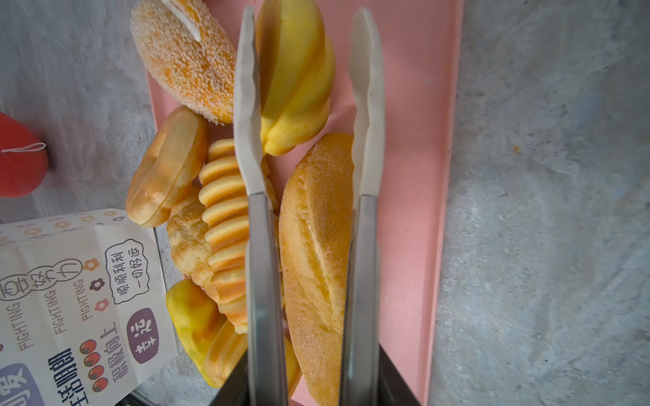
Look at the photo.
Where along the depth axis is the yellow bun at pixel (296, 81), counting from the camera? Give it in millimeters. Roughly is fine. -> 114
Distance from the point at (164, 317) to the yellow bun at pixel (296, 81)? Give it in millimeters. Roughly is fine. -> 356
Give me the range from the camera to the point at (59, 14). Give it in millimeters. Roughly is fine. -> 298
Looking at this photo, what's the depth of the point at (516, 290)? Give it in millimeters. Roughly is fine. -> 141
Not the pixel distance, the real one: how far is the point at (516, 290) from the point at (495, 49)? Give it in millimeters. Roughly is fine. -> 131
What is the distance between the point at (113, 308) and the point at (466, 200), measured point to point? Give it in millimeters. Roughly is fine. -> 387
